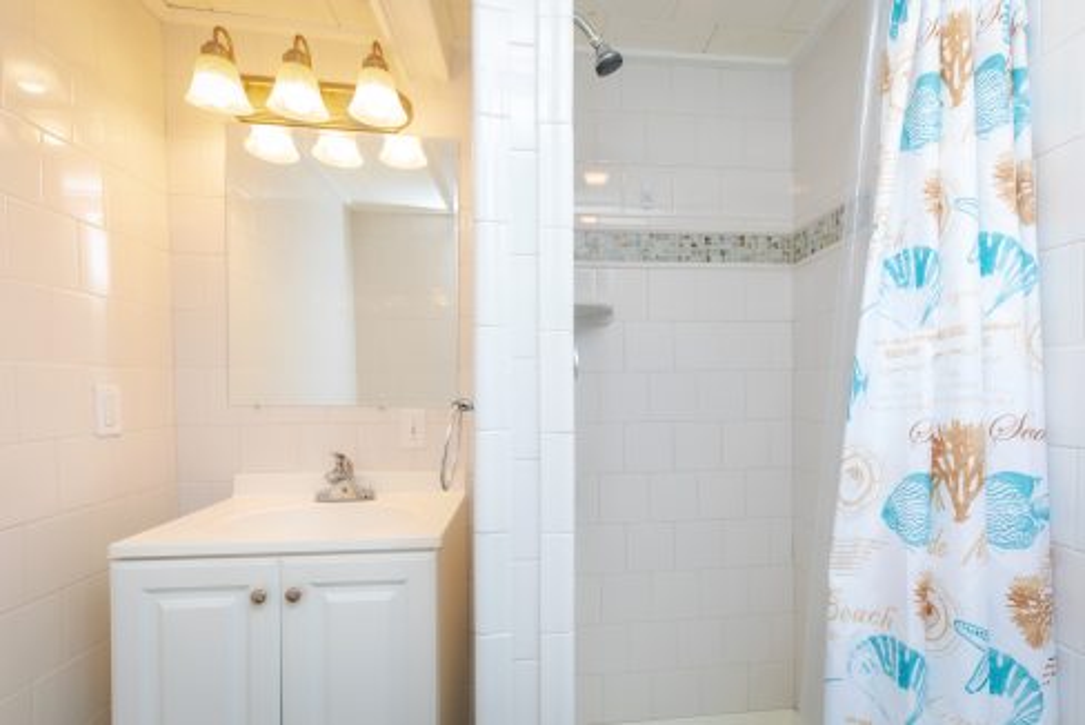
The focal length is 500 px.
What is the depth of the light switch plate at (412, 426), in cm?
143.4
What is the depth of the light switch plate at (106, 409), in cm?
116.2
